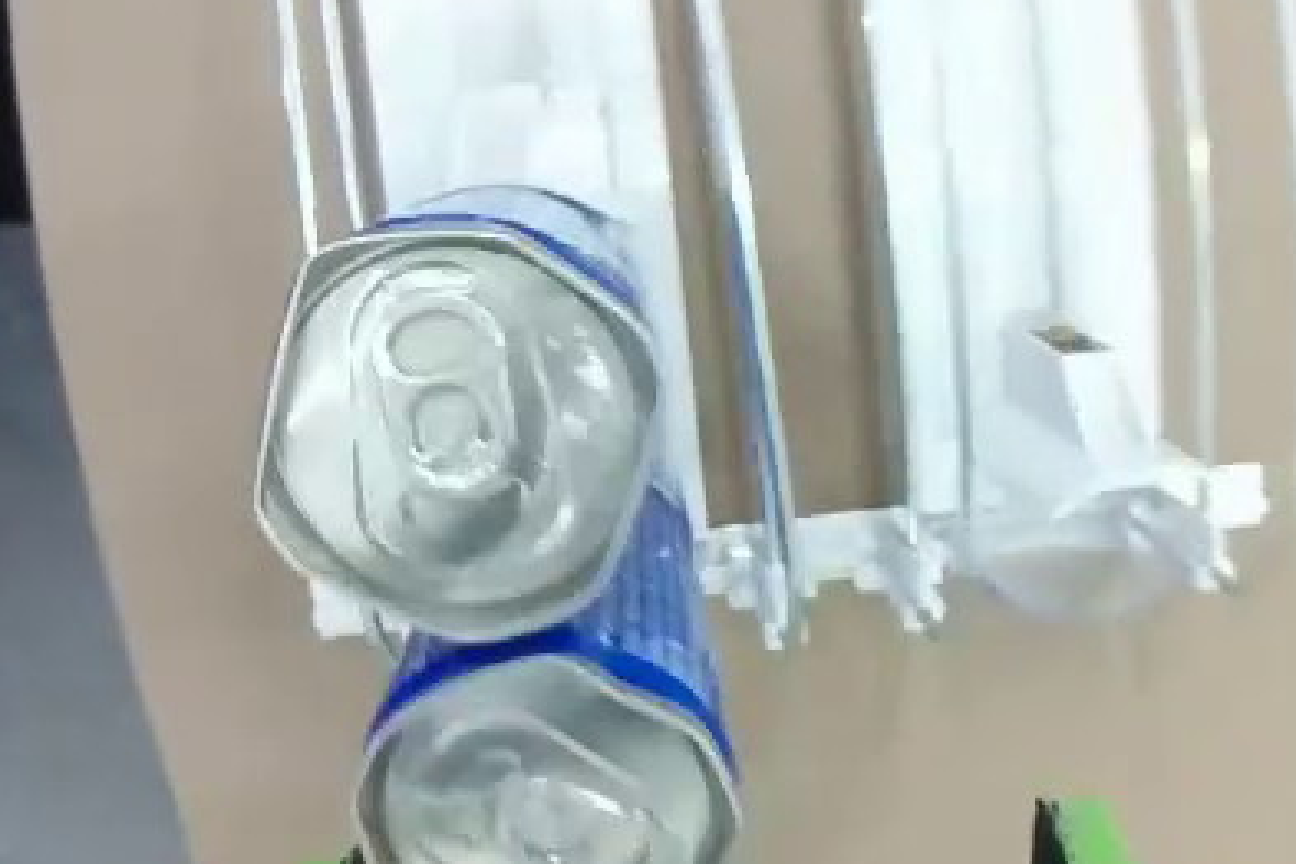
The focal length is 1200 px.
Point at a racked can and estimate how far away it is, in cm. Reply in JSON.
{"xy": [466, 374], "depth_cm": 14.0}
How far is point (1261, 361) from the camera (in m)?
0.287
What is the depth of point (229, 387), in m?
0.282
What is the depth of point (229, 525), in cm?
29.2
